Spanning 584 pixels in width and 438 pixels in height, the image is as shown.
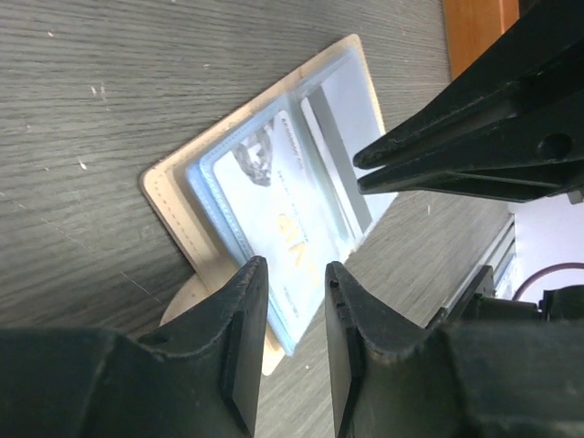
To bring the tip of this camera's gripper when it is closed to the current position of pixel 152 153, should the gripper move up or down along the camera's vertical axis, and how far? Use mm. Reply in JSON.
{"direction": "up", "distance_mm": 41}

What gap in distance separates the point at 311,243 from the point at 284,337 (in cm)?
4.5

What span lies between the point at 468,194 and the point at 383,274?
10.7 centimetres

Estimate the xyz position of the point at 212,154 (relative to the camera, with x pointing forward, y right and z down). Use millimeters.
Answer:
(144, -29, -23)

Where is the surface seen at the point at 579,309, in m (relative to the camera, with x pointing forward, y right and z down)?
(0.340, 0.256, 0.081)

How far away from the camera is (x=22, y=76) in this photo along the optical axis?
4.05 inches

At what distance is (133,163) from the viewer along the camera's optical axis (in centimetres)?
12.7

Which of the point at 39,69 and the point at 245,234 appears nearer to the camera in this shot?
the point at 39,69

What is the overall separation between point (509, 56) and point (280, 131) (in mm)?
90

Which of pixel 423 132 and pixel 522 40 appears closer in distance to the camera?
pixel 522 40

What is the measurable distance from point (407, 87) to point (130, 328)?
0.259 m

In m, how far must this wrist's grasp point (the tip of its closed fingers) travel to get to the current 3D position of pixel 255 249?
0.021

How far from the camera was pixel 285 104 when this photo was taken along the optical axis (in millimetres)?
176

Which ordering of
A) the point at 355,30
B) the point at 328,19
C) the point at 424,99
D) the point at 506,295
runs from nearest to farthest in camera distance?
the point at 328,19
the point at 355,30
the point at 424,99
the point at 506,295

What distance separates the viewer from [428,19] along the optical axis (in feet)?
1.084

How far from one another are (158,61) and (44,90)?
39 mm

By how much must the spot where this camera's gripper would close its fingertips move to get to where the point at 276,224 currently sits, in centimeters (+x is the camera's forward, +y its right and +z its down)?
(2.1, -0.7, -1.6)

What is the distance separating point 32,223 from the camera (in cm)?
10.5

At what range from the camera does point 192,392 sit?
5.4 cm

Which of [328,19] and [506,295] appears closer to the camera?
[328,19]

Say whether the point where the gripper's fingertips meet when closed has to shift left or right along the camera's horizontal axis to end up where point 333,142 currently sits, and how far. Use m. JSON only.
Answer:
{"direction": "right", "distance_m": 0.020}

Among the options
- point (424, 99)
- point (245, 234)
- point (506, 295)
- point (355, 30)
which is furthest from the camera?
point (506, 295)

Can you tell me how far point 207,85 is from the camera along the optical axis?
0.150 meters

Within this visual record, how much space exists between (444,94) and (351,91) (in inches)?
3.19

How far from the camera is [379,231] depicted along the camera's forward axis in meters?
0.263

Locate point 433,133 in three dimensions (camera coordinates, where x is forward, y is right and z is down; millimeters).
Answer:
(149, 54, -32)

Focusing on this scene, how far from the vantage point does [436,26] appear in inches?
13.63
